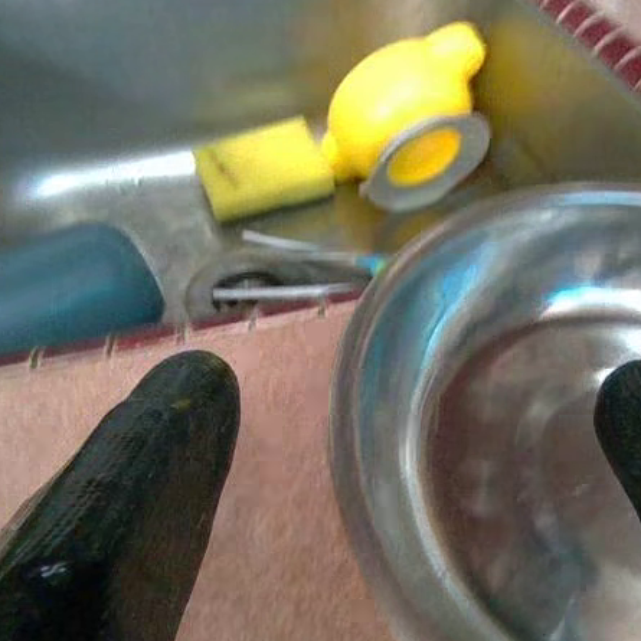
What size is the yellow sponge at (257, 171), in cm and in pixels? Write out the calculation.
Real size ≈ 8.6 cm
Endpoints: (204, 187), (322, 153)
Size in the image = √((322 − 204)² + (187 − 153)²) = 123 px
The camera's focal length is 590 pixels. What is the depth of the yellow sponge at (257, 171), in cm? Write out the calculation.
Distance = focal length × real size ÷ size in the image = 590 × 8.6 ÷ 123 = 41.3 cm
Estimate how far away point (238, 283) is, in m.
0.383
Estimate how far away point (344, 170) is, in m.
0.417
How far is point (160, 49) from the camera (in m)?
0.377
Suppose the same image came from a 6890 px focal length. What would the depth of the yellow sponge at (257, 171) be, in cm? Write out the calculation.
Distance = focal length × real size ÷ size in the image = 6890 × 8.6 ÷ 123 = 481.7 cm
